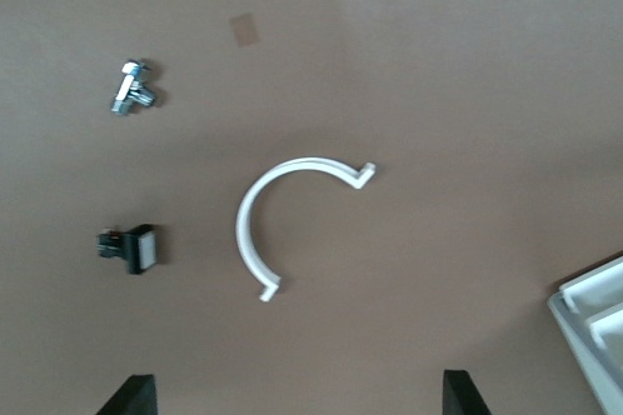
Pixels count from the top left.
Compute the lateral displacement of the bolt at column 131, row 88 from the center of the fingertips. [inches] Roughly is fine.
Close to 8 inches to the left.
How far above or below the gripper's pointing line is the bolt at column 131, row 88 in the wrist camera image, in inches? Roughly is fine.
I'd say 6 inches up.
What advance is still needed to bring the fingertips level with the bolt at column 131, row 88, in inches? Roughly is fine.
Looks like 14 inches.
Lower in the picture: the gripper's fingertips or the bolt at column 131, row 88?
In the picture, the gripper's fingertips appear lower than the bolt at column 131, row 88.
